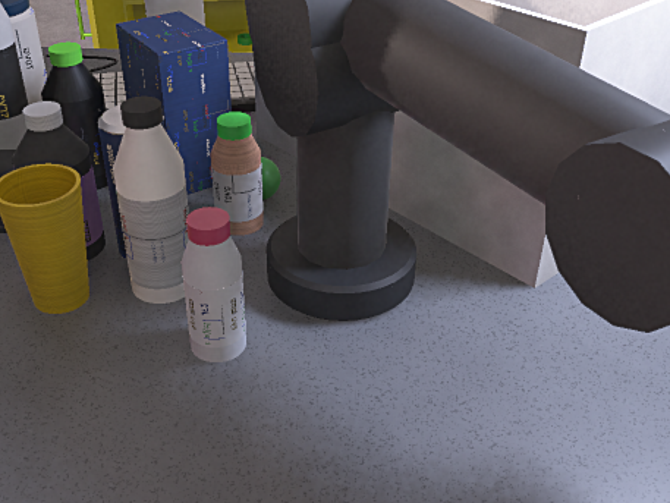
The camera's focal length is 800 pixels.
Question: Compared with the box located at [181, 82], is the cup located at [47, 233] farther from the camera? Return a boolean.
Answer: False

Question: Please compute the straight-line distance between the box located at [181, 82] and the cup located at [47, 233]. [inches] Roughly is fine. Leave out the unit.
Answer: 8

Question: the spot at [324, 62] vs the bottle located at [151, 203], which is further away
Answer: bottle located at [151, 203]

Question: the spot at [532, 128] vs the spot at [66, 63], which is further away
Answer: spot at [66, 63]

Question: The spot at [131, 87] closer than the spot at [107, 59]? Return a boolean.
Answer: True

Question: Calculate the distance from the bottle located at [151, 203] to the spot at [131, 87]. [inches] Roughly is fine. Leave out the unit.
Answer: 10

